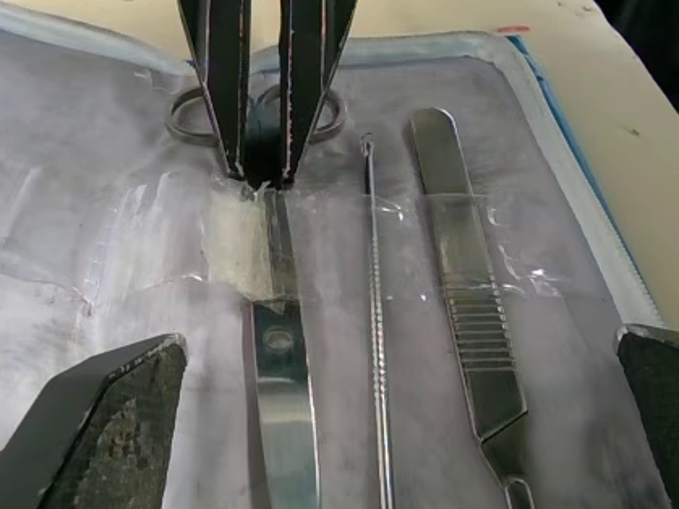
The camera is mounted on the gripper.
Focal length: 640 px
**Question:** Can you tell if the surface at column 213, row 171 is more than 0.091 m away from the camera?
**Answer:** yes

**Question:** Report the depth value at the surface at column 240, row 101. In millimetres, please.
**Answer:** 132 mm from the camera.

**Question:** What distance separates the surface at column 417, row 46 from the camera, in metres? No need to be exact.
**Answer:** About 0.19 m.

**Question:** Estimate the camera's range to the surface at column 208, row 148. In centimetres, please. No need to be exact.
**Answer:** Somewhere near 15 cm.

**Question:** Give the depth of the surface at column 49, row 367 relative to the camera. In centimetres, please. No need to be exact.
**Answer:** I'd say 10 cm.

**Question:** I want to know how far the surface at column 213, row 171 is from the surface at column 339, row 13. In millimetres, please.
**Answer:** roughly 43 mm

